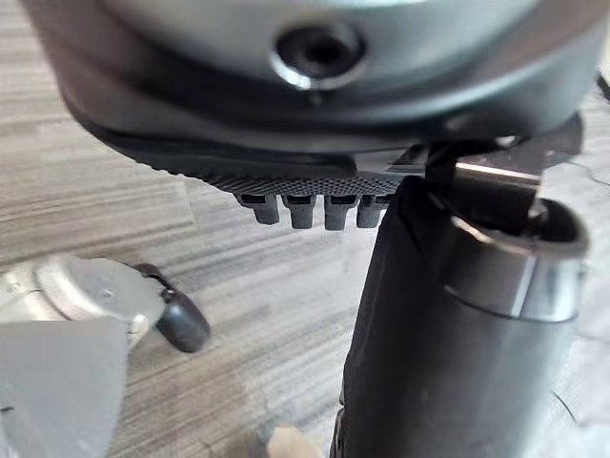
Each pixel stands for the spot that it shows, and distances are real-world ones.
The Euclidean distance from point (234, 361) to point (63, 199) measures 428 mm.
Of the pair point (76, 433) and point (53, 177), the one farther out is point (53, 177).
Looking through the camera, point (63, 199) is about 508 mm away.
Relative to the camera, point (193, 142) sits at a depth of 58 mm.
Point (169, 108) sits 51 mm from the camera.
Point (153, 218) appears at a camera distance of 544 mm.
